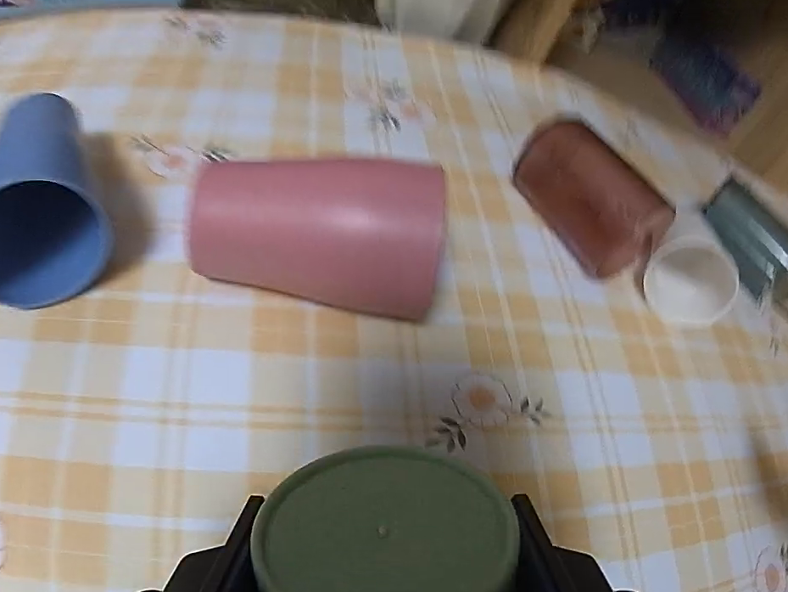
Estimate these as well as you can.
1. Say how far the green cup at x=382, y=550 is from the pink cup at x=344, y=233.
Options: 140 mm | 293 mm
140 mm
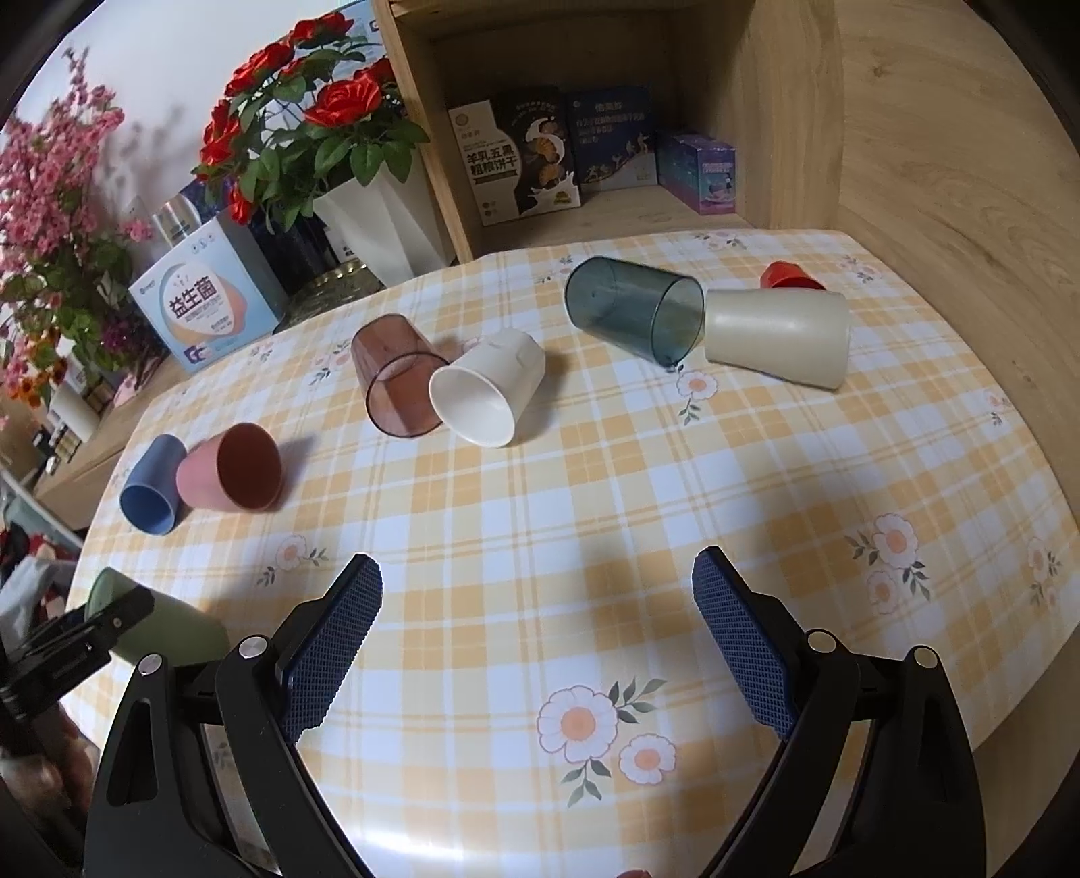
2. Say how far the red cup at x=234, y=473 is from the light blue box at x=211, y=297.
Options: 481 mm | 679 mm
481 mm
